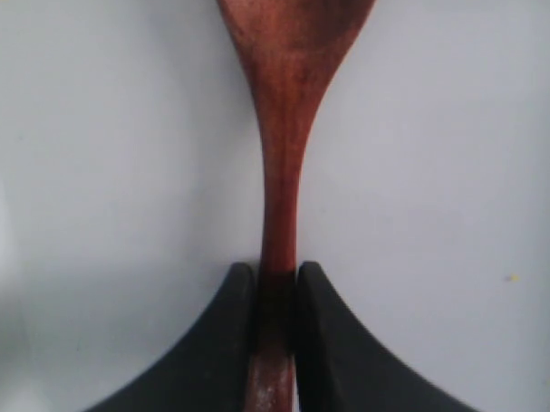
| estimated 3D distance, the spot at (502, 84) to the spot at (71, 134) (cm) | 11.7 |
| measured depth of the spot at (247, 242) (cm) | 13.0 |
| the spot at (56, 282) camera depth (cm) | 13.3 |
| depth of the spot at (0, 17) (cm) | 11.5 |
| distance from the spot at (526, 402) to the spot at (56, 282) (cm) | 14.6 |
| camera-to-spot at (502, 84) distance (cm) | 11.9 |
